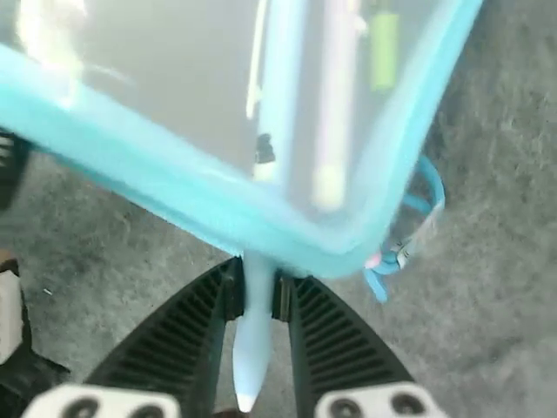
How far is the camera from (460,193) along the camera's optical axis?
22.1cm

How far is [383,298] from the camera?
24.5 centimetres

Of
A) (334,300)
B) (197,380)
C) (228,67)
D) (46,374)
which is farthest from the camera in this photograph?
(46,374)

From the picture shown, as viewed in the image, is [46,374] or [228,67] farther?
[46,374]

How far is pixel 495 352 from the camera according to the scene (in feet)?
0.846

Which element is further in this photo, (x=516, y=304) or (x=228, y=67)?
(x=516, y=304)

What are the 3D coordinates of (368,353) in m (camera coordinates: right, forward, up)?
(0.019, 0.090, -0.033)

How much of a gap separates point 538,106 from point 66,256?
27.8 centimetres

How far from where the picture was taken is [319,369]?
0.087m

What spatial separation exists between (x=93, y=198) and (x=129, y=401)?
178 mm

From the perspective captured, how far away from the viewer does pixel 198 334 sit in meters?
0.097

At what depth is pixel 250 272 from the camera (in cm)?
13.1

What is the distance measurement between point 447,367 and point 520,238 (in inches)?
3.88

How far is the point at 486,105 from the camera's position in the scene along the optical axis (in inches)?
8.09

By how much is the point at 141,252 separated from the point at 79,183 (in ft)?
0.171

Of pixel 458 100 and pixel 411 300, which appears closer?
pixel 458 100

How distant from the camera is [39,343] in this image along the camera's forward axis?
0.848ft

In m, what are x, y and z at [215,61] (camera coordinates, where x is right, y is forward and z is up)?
(-0.034, 0.187, 0.070)

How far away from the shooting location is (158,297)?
0.805 feet

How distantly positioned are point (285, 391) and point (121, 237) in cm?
15.0

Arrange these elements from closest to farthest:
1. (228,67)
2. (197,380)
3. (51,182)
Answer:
(197,380), (228,67), (51,182)

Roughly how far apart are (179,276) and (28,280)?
9.5 cm

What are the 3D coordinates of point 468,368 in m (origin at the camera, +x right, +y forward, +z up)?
(0.121, 0.262, -0.106)
